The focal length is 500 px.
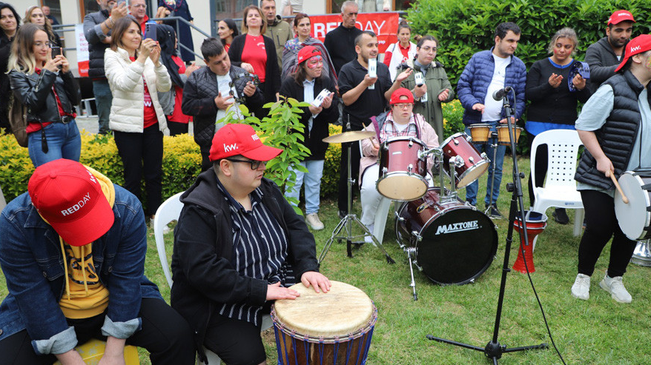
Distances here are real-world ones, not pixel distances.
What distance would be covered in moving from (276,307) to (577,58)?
292 inches

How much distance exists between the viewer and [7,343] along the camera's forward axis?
7.67 ft

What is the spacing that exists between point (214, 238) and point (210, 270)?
0.18 metres

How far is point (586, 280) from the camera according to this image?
4.36m

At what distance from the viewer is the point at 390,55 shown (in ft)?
26.4

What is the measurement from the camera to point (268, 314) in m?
2.90

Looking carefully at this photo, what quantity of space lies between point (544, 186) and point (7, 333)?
493cm

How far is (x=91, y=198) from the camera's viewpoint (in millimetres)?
2203

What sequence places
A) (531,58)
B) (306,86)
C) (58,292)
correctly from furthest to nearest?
1. (531,58)
2. (306,86)
3. (58,292)

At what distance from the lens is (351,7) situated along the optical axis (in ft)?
23.3

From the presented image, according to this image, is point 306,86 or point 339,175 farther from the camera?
point 339,175

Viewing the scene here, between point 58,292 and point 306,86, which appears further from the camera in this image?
point 306,86

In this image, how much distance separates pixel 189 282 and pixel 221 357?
1.39 ft

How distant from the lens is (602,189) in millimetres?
4077

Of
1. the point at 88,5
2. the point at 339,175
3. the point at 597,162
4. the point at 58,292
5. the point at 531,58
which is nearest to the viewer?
the point at 58,292

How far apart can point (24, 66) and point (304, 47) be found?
9.39 ft

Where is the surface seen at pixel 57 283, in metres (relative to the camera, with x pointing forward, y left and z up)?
(2.40, 1.28, -0.48)

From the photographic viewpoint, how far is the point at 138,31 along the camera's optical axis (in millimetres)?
5120

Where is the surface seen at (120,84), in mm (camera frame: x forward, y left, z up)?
(4977, 2022, 972)

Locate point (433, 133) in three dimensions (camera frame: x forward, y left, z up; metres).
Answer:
(5.34, -1.14, 0.52)

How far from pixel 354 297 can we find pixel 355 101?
3500 mm

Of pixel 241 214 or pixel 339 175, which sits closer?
pixel 241 214

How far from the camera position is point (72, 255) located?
2373mm
